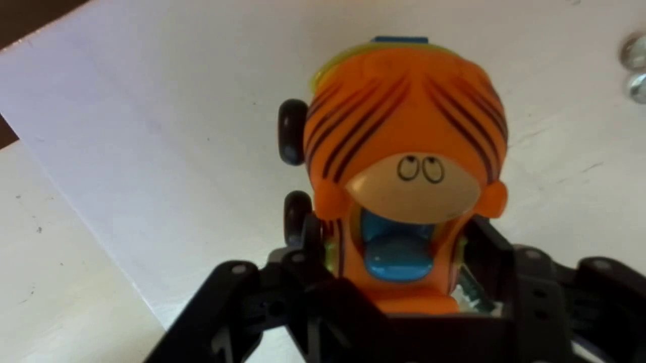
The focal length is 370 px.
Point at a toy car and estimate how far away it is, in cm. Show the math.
Pixel: (395, 137)
Endpoints: (308, 174), (498, 176)
Size in pixels = √((498 − 308)² + (176 − 174)²) = 190 px
Physical size ≈ 6.6 cm
Depth = focal length × physical size ÷ size in pixels = 370 × 6.6 ÷ 190 = 12.9 cm
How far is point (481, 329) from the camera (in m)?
0.09
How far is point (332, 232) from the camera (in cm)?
14.3
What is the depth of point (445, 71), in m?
0.12
